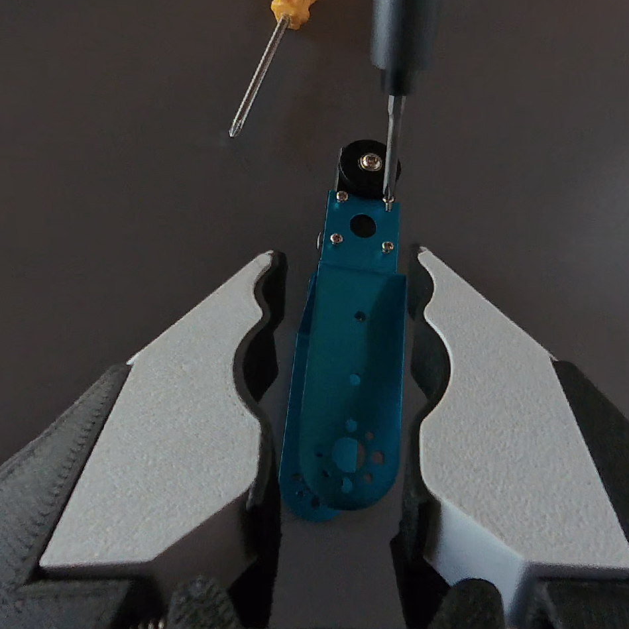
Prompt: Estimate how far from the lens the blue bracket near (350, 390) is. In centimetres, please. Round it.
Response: 14 centimetres

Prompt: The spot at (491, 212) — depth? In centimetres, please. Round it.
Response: 23 centimetres

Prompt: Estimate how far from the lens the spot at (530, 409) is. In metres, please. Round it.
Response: 0.08 metres

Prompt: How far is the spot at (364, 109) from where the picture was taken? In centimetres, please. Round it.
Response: 24 centimetres

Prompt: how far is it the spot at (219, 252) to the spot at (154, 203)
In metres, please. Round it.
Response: 0.03 metres

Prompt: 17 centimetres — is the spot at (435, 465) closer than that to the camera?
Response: yes

